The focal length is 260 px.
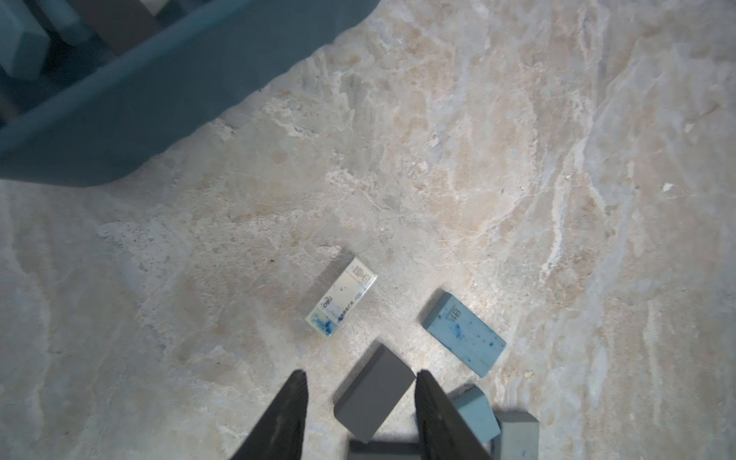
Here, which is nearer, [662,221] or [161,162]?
[161,162]

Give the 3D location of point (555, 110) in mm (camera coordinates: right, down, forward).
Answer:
(126, -75, 169)

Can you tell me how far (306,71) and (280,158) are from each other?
0.166ft

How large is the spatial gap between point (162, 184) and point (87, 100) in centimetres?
7.0

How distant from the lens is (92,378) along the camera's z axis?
13.7cm

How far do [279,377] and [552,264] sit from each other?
182mm

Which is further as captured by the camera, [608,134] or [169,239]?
[608,134]

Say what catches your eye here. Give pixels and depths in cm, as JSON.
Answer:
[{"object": "box wall", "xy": [160, 100], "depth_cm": 9.9}, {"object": "speckled blue eraser", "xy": [464, 333], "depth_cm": 15.0}, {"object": "dark grey eraser", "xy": [375, 393], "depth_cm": 14.4}, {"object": "white sleeved eraser", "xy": [340, 297], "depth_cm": 14.0}]

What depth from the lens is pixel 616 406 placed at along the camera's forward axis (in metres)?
0.171

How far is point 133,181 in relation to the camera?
0.461 ft

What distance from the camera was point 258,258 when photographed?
147 millimetres

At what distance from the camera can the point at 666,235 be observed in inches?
6.96

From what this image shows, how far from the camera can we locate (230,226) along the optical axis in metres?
0.146

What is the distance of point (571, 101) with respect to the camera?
170 mm

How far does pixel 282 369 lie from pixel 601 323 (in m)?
0.206

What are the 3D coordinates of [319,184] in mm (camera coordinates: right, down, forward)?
(-26, -27, 151)

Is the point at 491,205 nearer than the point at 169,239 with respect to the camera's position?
No

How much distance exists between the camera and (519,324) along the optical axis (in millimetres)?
164
